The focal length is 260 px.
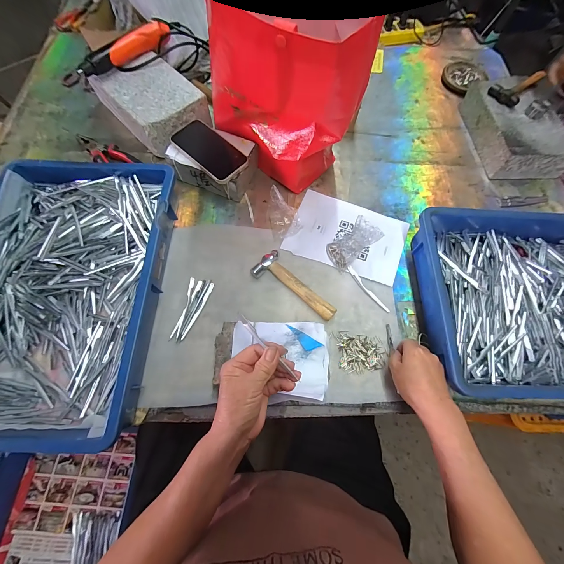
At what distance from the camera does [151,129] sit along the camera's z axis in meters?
0.48

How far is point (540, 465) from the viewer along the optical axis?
31.53 inches

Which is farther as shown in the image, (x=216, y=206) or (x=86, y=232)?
(x=216, y=206)

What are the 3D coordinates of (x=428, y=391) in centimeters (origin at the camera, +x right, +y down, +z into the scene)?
(18.0, 13.4, 32.0)

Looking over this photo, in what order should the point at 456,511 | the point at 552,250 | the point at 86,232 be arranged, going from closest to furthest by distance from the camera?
1. the point at 456,511
2. the point at 86,232
3. the point at 552,250

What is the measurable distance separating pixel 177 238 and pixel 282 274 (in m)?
0.20

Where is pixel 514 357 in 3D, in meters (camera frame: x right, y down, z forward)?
(0.344, 0.111, 0.385)

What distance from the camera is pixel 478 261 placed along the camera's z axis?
0.44 meters

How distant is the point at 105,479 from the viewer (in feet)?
1.79

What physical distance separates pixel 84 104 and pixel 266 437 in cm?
96.7

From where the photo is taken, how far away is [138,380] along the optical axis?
1.231ft

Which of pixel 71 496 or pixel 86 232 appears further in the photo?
pixel 71 496

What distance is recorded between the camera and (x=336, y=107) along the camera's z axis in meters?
0.37

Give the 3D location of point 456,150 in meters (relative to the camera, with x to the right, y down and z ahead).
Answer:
(0.380, -0.286, 0.566)

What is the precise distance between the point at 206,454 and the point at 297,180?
0.45 metres

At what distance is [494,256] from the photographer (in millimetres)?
441

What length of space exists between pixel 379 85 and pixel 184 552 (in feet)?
2.92

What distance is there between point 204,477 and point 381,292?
0.36 meters

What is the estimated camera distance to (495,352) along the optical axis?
1.257ft

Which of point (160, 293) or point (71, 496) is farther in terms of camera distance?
point (71, 496)

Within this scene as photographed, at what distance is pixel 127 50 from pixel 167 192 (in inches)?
12.71

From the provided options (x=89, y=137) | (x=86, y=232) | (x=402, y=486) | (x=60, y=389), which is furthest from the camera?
(x=402, y=486)

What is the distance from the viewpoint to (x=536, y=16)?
1.21 metres
